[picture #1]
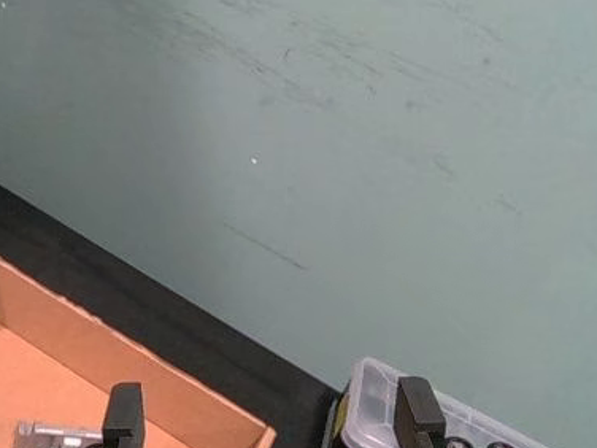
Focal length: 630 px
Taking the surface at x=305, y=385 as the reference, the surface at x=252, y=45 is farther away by 234 mm.
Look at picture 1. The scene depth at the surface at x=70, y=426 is 329 mm.
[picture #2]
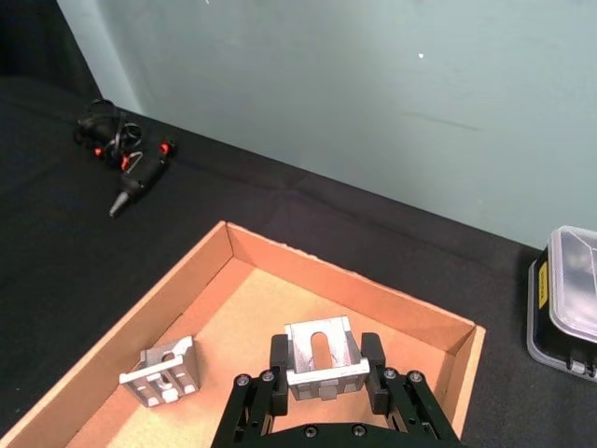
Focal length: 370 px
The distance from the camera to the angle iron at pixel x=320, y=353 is 249 mm.
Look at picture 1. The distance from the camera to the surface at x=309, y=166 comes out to 716 mm.
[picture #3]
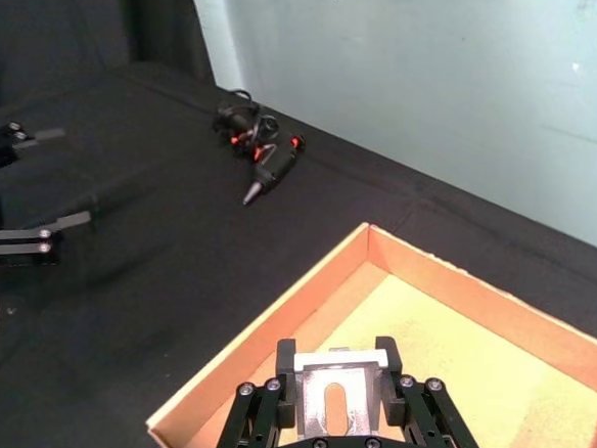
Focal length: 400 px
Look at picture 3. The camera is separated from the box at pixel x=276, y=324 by 271 mm.
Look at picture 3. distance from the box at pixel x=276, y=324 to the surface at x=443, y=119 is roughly 544 mm
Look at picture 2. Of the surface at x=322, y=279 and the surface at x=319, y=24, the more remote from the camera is the surface at x=319, y=24.
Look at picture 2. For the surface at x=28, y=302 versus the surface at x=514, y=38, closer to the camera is the surface at x=28, y=302.
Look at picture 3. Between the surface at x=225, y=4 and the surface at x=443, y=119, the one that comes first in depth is the surface at x=443, y=119.
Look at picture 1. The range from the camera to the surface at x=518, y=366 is 712 mm.
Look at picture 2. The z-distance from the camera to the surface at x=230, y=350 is 256 mm.
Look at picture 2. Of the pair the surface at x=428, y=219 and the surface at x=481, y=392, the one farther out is the surface at x=428, y=219.
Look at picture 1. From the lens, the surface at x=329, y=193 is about 719 mm away.
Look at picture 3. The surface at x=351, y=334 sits 289 mm from the camera.
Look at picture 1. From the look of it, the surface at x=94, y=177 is 801 mm from the camera.
